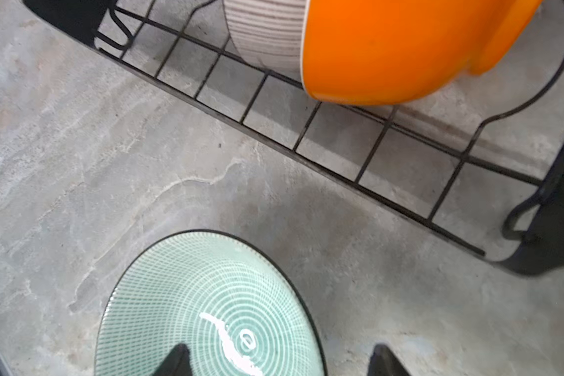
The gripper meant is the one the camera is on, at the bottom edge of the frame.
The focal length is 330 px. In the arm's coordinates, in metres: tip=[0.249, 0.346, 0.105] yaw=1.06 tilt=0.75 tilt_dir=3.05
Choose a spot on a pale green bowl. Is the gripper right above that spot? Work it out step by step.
Pale green bowl: pixel (203, 294)
Where the gripper would land: (345, 310)
Gap right in the image ~ -0.076 m
Gap up in the image ~ 0.007 m
Image right, in the arm's axes = (cos(yaw), sin(yaw)) = (cos(1.06), sin(1.06)) = (0.489, 0.872)
Image up, in the arm's axes = (-sin(yaw), cos(yaw)) = (-0.872, 0.489)
Move = gap right * image right + gap up * image up = -0.076 * (0.489, 0.872) + 0.007 * (-0.872, 0.489) = (-0.043, -0.063) m
Goal = tip + move = (0.249, 0.346) + (-0.043, -0.063) = (0.206, 0.283) m
Distance to move = sqrt((-0.043)**2 + (-0.063)**2) = 0.076 m
Lined up (within 0.02 m)? 0.076 >= 0.02, so no
